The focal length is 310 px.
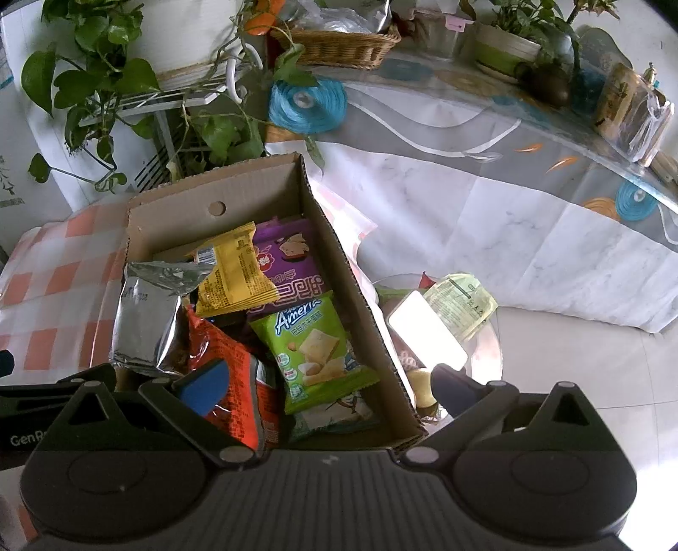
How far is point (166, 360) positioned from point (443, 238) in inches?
18.17

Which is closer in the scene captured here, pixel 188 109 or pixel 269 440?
pixel 269 440

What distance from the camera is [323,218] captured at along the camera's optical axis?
271 millimetres

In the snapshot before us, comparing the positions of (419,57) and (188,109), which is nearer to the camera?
(188,109)

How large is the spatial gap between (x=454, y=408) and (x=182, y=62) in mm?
423

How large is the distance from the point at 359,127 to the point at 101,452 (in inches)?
16.37

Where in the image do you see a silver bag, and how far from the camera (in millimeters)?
(144, 321), 177 millimeters

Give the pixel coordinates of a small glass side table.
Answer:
[466, 347]

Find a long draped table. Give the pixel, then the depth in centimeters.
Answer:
(487, 177), 39.1 centimeters

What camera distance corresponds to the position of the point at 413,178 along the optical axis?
0.427 metres

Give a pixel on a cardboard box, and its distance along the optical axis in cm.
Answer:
(334, 249), 25.4 cm

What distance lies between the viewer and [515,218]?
0.438 m

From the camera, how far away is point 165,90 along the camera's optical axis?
11.83 inches

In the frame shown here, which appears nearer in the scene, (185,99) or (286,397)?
(286,397)

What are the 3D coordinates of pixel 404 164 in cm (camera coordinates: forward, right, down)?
(41.1, 10.4, -17.4)

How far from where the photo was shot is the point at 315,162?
43.2 centimetres

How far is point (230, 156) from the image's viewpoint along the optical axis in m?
0.354

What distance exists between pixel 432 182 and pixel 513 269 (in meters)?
0.251

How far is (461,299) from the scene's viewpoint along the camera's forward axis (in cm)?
45.0

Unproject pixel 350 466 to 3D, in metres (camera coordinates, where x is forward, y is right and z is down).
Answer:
(0.053, 0.004, 0.033)

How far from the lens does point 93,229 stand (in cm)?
35.8
